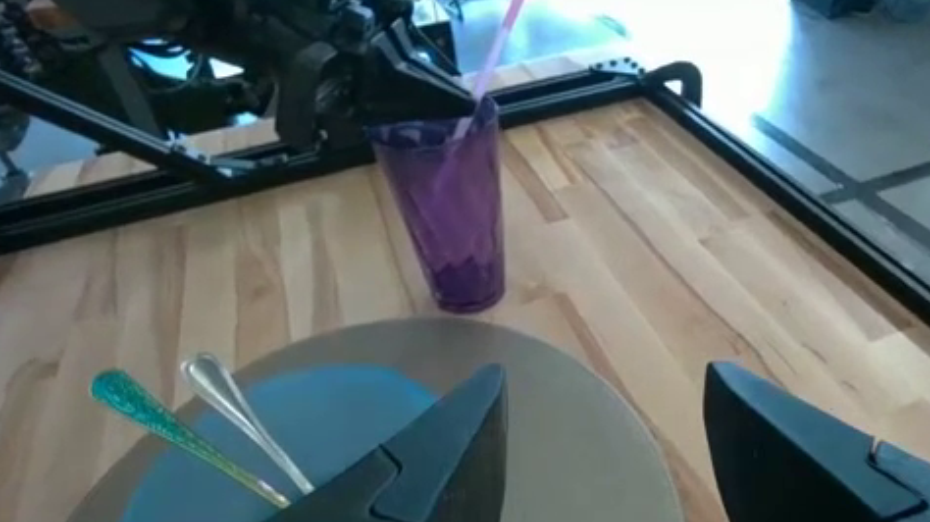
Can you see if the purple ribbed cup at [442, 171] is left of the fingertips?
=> Yes
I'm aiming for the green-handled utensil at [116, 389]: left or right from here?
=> Left
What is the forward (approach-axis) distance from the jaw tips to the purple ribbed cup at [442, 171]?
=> ~32.8cm
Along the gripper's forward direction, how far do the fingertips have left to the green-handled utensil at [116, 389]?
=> ~21.0cm
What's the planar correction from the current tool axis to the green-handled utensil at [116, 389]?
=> Left: 25.4cm / down: 11.9cm
